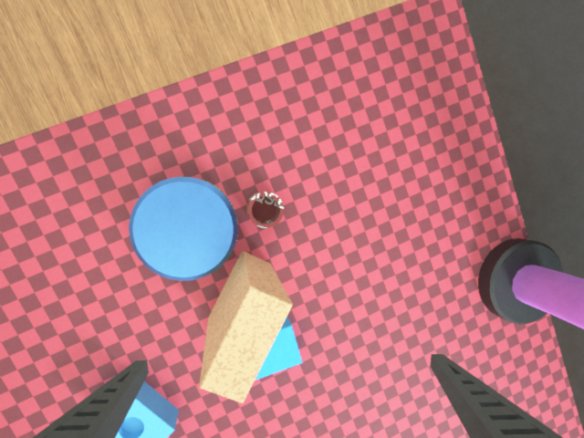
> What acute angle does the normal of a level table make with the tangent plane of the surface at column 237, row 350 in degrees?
about 90°
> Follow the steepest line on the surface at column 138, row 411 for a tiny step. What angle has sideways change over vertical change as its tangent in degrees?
about 90°
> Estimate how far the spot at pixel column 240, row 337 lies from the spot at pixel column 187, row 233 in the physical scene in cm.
about 10.3 cm
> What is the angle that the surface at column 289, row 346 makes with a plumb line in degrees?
about 90°
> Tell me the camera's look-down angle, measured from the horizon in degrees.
about 78°
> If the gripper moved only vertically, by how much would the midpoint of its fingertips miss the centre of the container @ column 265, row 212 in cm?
about 4.5 cm
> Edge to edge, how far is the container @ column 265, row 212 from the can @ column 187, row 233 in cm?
about 1.0 cm
